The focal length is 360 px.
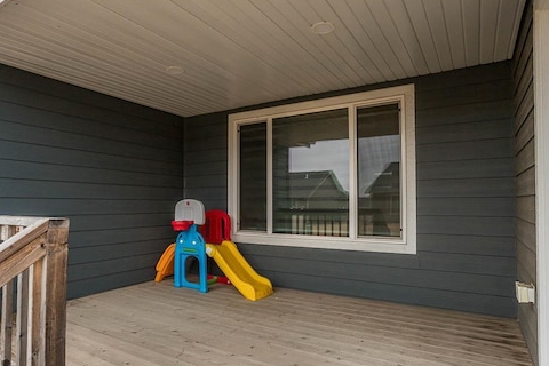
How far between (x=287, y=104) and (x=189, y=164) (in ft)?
5.79

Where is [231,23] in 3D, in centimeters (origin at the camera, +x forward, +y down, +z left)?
(266, -118, 32)

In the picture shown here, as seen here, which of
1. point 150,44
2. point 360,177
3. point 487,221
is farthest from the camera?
point 360,177

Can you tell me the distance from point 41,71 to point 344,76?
309 cm

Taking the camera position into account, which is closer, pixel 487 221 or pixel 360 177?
pixel 487 221

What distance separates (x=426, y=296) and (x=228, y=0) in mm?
3301

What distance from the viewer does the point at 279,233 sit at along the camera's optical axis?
15.1 feet

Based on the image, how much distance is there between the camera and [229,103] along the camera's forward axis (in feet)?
15.7

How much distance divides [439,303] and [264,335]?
1.92m

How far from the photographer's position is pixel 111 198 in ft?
13.9

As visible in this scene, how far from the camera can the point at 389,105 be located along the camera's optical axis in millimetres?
4069

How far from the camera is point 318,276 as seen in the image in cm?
423

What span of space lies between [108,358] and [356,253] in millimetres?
2700

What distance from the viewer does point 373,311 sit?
3512 millimetres

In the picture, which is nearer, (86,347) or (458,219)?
(86,347)

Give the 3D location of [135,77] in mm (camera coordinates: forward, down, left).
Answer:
(3709, -1114, 1473)

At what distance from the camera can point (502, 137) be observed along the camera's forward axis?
11.4ft

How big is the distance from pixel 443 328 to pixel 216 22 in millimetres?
3077

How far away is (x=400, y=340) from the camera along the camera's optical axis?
2806 mm

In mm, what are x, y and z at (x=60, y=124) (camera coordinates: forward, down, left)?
(3718, -632, 2312)

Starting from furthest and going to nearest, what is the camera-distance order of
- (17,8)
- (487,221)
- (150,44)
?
(487,221), (150,44), (17,8)

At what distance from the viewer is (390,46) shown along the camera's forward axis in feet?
10.3

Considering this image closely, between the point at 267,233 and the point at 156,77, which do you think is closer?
the point at 156,77
